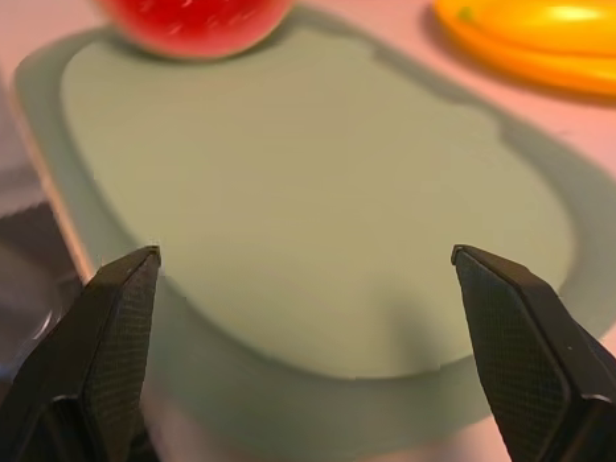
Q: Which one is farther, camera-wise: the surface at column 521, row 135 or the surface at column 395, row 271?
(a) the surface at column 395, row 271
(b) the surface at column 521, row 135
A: b
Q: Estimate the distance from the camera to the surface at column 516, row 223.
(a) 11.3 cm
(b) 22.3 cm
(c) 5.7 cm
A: b
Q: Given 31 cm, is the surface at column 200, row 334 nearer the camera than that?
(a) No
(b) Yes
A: b
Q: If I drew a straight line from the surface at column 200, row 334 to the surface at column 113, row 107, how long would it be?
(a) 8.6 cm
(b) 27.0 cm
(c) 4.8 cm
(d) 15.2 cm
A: d
